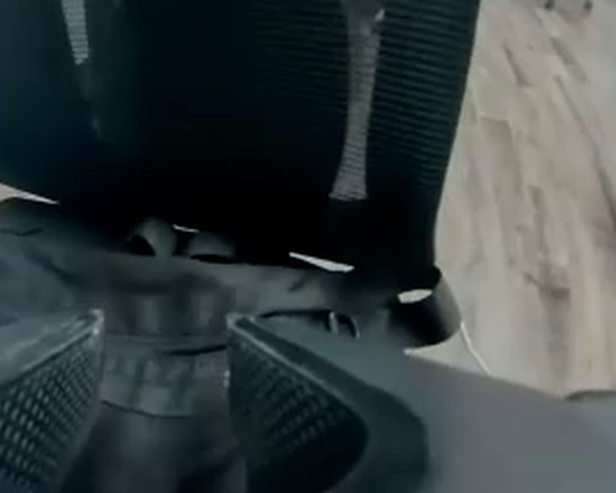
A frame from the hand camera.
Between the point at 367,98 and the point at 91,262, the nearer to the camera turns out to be the point at 367,98.
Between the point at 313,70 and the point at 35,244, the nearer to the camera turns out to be the point at 313,70.
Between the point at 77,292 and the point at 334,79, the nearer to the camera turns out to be the point at 334,79.
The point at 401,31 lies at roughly 185 mm from the camera.
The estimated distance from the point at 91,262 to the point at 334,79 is 245 mm.
